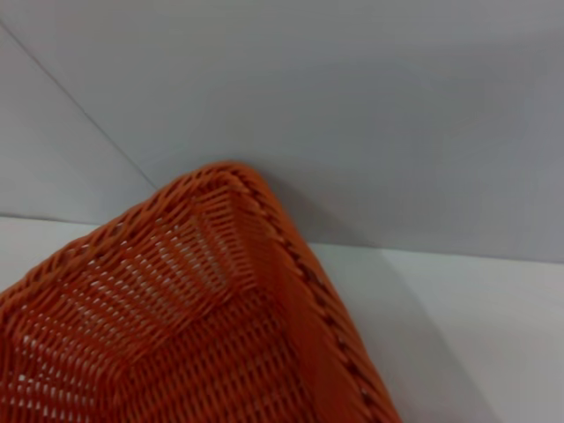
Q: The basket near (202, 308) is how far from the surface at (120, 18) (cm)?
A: The 3D distance between the surface at (120, 18) and the basket near (202, 308) comes to 20.5cm.
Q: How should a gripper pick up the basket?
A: Pinch its raised rim with one finger inside and one outside, then lift slowly while keeping it level.
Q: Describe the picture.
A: An orange-red woven basket with a braided-looking rim sits on a white surface against a pale grey-white wall or panel, partly cut off by the edge of the view.
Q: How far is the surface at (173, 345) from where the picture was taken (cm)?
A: From where the picture was taken, the surface at (173, 345) is about 36.4cm away.
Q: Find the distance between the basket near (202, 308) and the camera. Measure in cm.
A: Along the camera's viewing axis, the basket near (202, 308) is 36.6cm out.
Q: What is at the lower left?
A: It is an empty-looking woven basket in an orange-red color.
